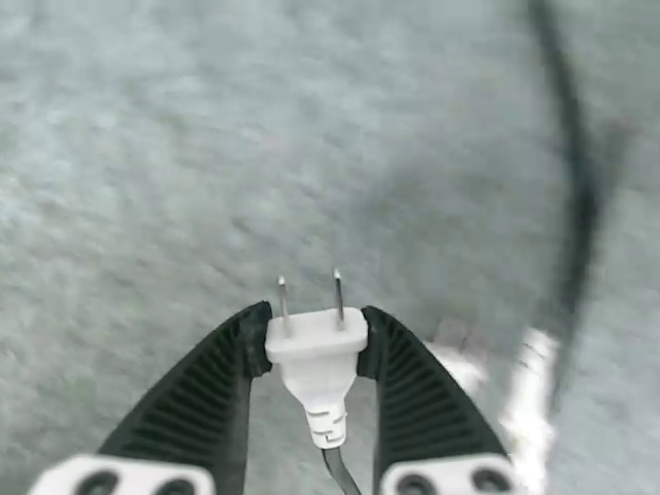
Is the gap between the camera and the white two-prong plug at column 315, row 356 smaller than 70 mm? no
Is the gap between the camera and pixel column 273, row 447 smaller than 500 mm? yes
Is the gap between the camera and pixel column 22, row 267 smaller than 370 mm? yes
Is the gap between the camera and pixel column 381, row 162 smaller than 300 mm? yes
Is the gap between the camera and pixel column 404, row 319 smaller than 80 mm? no
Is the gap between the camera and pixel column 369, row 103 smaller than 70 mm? no
